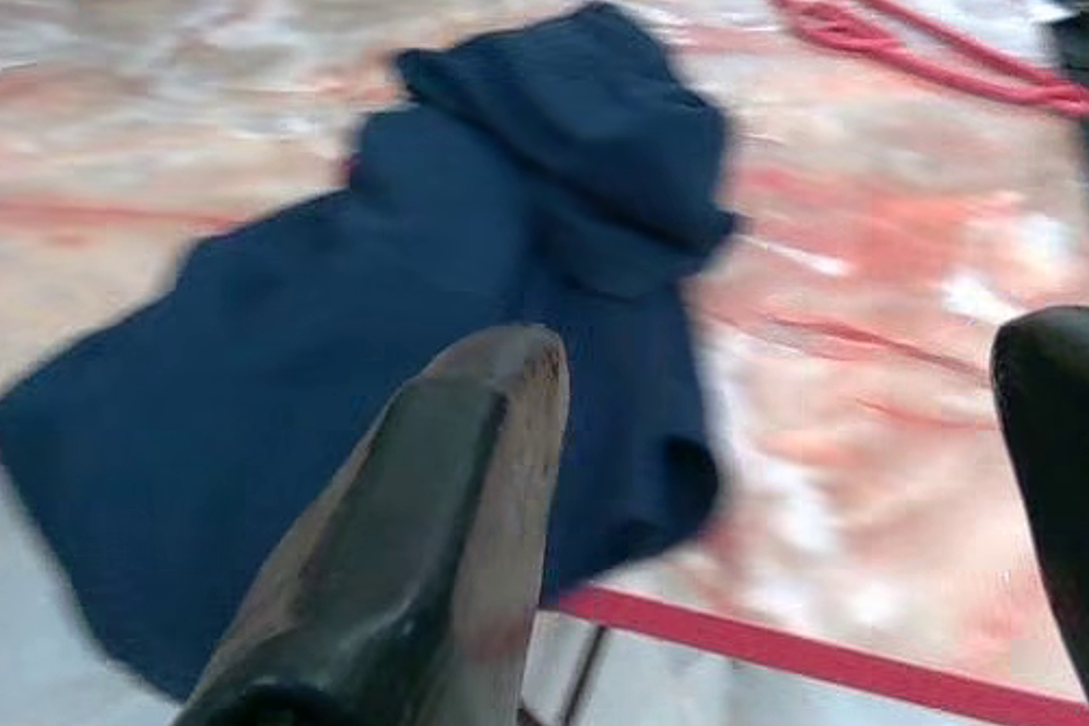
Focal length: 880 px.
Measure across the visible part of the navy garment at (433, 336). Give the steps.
Actual size ≈ 24.2 cm
Endpoints: (0, 453), (701, 265)
Apparent size = sqrt((701 - 0)^2 + (453 - 265)^2) = 726 px
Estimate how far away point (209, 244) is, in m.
0.306
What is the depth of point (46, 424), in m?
0.266
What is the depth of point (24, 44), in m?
0.521
